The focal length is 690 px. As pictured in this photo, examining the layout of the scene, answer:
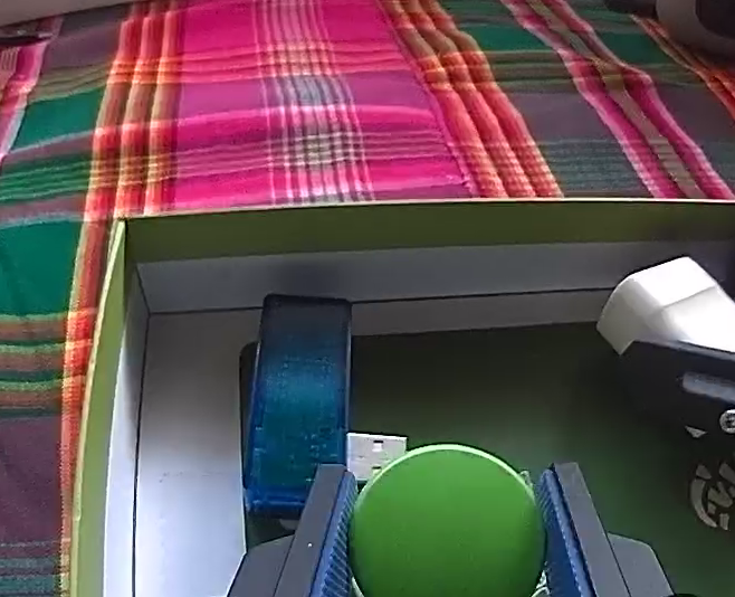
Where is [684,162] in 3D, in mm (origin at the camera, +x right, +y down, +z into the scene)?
(125, -55, 251)

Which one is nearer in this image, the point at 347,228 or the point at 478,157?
the point at 347,228

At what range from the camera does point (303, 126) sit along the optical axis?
0.776 ft

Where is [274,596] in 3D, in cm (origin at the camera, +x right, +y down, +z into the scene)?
(-1.3, 3.8, 8.3)

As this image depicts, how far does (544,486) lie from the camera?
0.111 meters

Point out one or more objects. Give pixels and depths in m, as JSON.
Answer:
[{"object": "box", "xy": [116, 442], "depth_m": 0.139}]

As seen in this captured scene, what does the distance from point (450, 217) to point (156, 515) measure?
0.100 m

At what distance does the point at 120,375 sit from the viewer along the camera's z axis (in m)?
0.148

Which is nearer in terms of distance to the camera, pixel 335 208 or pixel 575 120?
pixel 335 208

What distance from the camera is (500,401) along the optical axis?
17.0cm

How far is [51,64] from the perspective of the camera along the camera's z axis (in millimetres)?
271

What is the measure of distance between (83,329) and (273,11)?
0.644ft

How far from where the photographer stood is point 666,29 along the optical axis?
1.067ft

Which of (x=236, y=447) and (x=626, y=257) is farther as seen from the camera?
(x=626, y=257)

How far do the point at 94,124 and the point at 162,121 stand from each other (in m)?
0.027

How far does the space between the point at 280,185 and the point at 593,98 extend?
144 mm

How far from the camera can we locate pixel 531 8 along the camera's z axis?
0.335m

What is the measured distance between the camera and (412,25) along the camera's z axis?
0.308m
